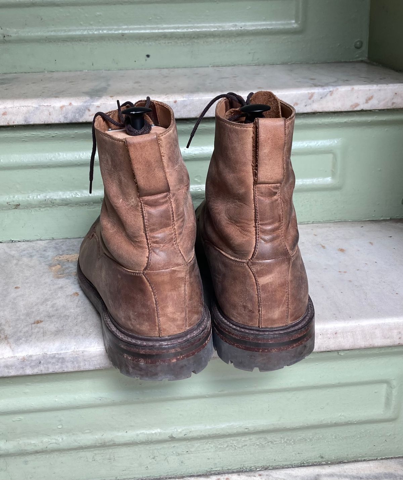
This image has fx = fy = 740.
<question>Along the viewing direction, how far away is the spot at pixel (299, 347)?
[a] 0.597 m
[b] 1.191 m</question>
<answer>a</answer>
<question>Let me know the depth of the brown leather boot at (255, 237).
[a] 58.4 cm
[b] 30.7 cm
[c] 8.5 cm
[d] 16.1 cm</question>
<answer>a</answer>
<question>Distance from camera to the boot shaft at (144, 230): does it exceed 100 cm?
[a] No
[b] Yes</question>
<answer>a</answer>
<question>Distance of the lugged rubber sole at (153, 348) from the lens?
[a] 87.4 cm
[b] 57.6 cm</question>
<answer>b</answer>
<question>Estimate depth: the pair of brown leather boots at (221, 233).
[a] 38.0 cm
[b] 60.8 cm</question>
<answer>b</answer>
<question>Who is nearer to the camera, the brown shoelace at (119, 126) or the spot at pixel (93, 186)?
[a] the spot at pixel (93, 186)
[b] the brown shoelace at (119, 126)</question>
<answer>b</answer>
